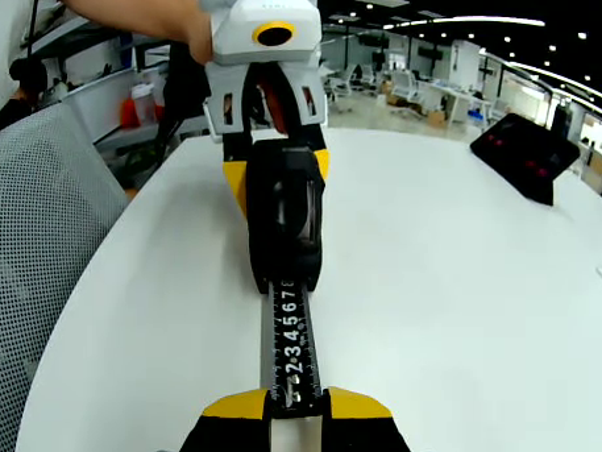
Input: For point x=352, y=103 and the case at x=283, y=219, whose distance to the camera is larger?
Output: Of the pair point x=352, y=103 and the case at x=283, y=219, the one farther out is point x=352, y=103.
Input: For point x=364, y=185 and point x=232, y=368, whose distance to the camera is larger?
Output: Of the pair point x=364, y=185 and point x=232, y=368, the one farther out is point x=364, y=185.
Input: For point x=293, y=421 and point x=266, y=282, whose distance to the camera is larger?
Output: Of the pair point x=293, y=421 and point x=266, y=282, the one farther out is point x=266, y=282.
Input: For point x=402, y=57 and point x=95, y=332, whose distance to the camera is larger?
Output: Of the pair point x=402, y=57 and point x=95, y=332, the one farther out is point x=402, y=57.
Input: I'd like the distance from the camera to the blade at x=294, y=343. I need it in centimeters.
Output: The distance between the lens and the blade at x=294, y=343 is 13.0 centimeters.
